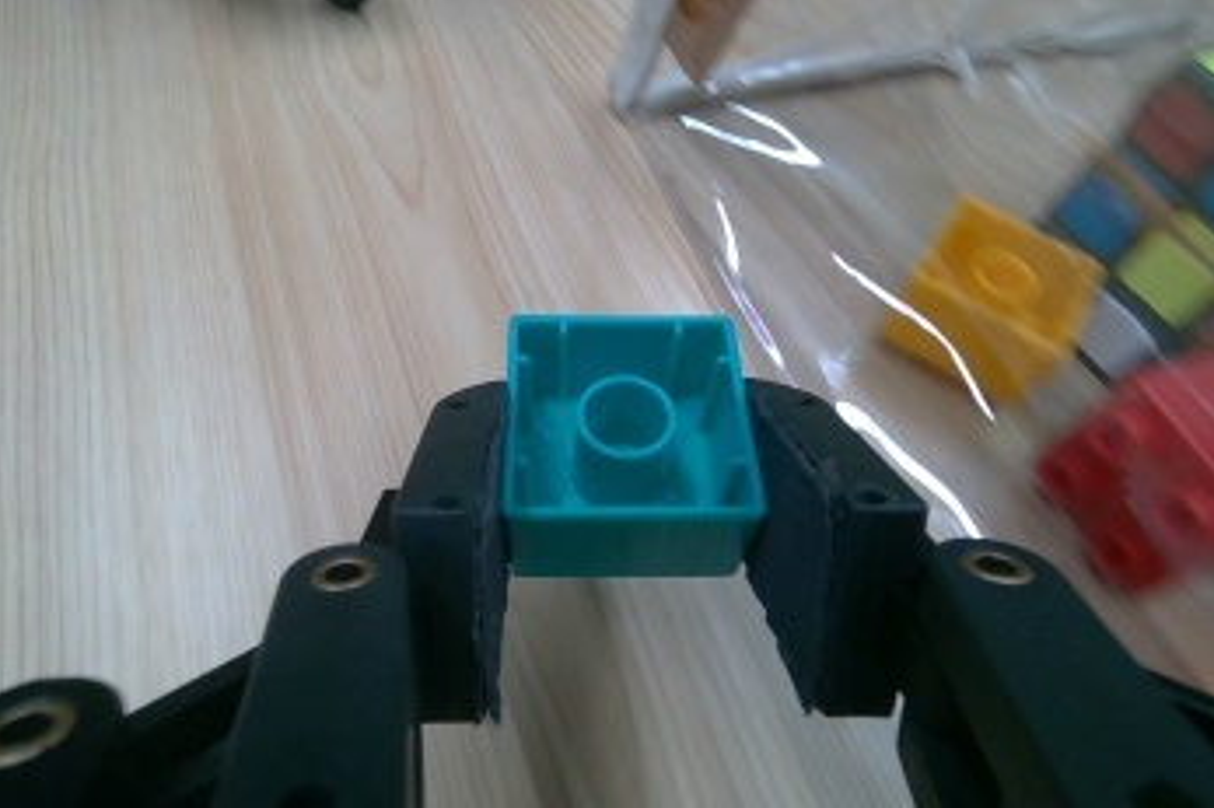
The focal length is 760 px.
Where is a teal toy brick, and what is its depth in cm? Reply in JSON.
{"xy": [631, 487], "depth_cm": 8.7}
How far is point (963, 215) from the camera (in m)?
0.161
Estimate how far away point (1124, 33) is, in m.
0.245
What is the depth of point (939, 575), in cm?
6.6
